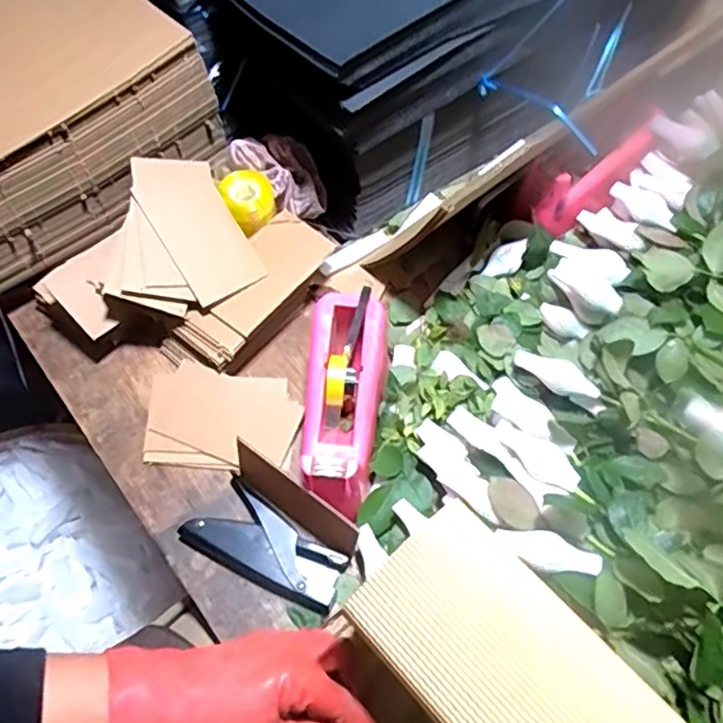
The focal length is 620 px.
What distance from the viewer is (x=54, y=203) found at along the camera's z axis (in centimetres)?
63.5

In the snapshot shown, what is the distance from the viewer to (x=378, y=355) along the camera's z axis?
57.4 centimetres

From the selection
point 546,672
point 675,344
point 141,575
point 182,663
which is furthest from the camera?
point 141,575

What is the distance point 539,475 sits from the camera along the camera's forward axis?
54.9cm

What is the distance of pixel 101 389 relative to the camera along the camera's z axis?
0.653m

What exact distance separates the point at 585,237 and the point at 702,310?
0.182 m

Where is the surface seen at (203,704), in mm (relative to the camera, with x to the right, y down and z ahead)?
(-102, 222, 400)

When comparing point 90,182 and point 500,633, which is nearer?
point 500,633

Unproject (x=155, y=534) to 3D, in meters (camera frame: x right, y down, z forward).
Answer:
(-0.195, 0.164, 0.586)

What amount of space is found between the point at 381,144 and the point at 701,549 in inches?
18.68

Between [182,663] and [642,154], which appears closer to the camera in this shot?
[182,663]

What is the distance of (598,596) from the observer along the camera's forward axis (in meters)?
0.459

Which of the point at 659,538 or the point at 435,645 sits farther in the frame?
the point at 659,538

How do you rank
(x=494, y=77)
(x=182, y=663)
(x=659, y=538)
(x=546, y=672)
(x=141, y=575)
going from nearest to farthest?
(x=546, y=672) → (x=182, y=663) → (x=659, y=538) → (x=494, y=77) → (x=141, y=575)

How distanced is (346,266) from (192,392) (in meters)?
0.228

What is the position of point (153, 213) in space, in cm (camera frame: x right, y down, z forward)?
(-20.5, -14.6, 61.2)

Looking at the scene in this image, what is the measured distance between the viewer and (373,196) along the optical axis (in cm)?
70.0

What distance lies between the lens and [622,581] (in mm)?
473

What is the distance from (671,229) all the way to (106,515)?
921 millimetres

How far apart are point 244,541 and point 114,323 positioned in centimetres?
26.6

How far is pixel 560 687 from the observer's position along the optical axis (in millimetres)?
363

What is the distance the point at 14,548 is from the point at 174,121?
29.42 inches

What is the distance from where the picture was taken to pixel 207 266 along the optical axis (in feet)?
2.033
